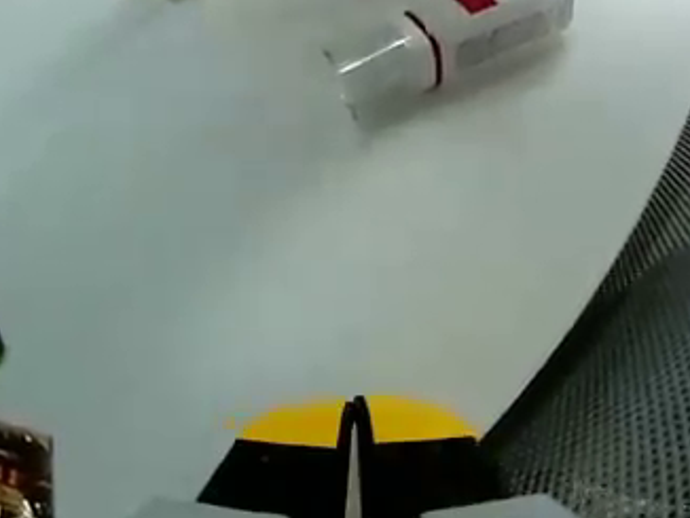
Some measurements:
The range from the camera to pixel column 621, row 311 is 5 inches.
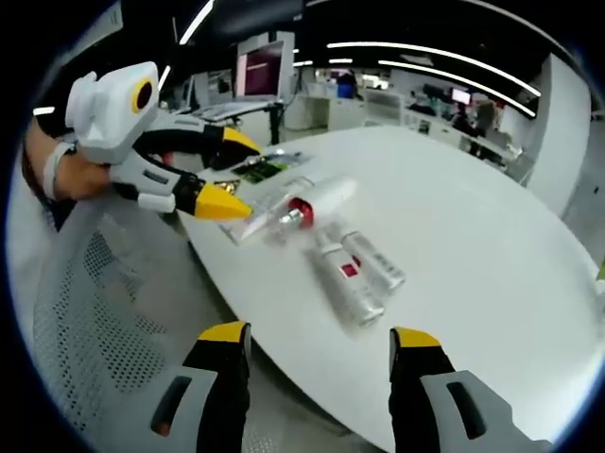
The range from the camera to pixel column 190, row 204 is 5 inches.
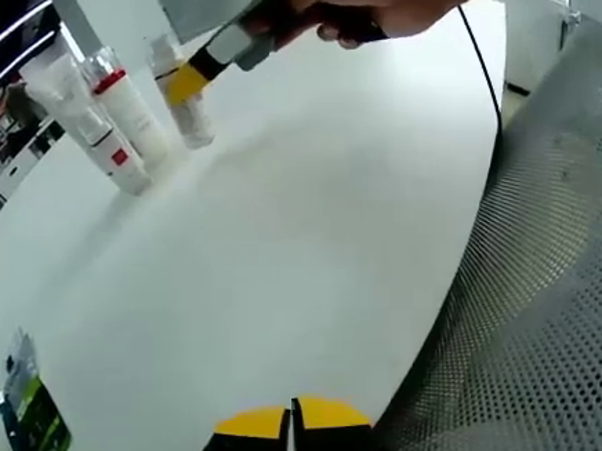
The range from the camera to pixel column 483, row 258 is 6 inches.
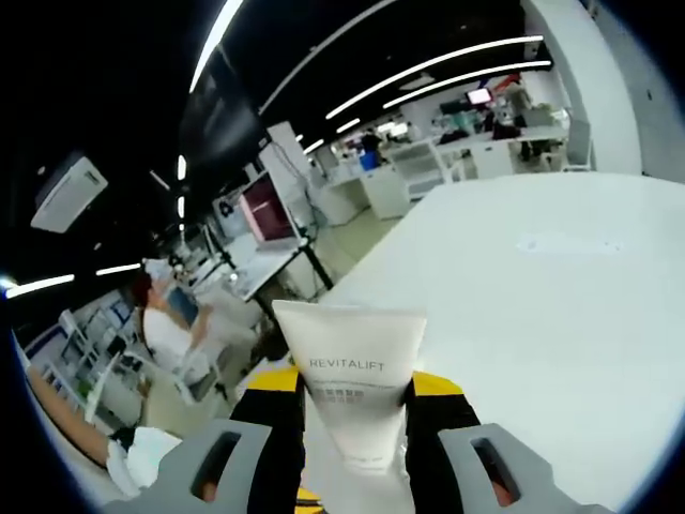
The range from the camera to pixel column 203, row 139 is 20 inches.
